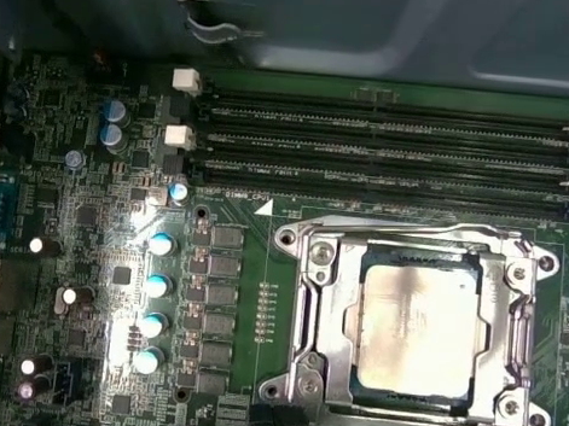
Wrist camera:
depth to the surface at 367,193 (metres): 0.181
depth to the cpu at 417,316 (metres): 0.169
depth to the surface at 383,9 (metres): 0.152
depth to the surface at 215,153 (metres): 0.179
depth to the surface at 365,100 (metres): 0.186
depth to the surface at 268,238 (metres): 0.178
